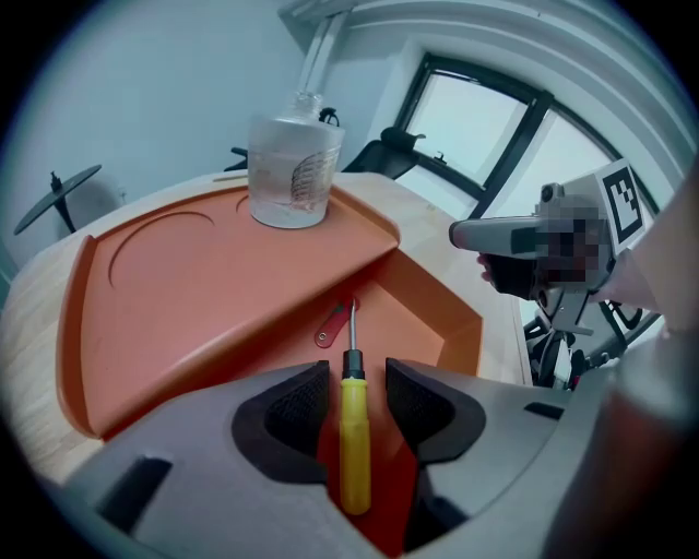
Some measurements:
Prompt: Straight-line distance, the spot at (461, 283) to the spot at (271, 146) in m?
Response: 0.344

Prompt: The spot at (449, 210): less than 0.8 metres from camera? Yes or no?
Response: No

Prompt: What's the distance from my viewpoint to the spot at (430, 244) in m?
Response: 0.355

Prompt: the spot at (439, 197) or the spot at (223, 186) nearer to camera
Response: spot at (223, 186)

